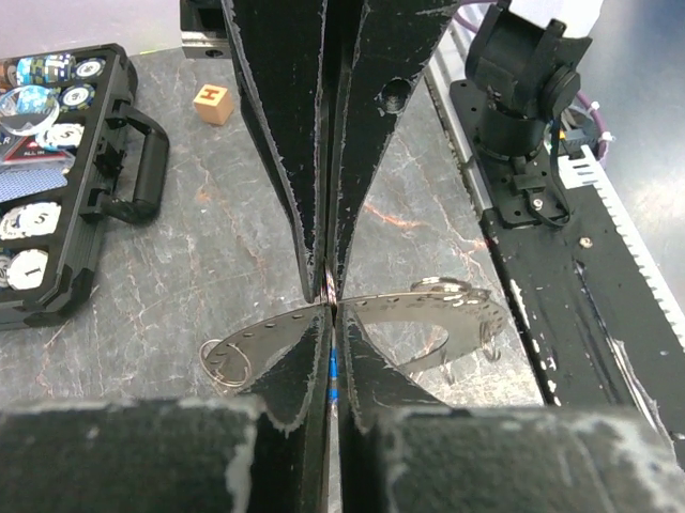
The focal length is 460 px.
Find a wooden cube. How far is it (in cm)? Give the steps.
Pixel: (213, 105)
Opposite edges: (203, 121), (225, 86)
Apparent size = √((225 - 203)² + (121 - 86)²) = 41 px
Actual size ≈ 4.6 cm
Distance = focal length · actual size / apparent size = 460 · 4.6 / 41 = 51.6 cm
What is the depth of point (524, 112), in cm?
37.9
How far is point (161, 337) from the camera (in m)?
0.41
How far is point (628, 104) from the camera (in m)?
0.50
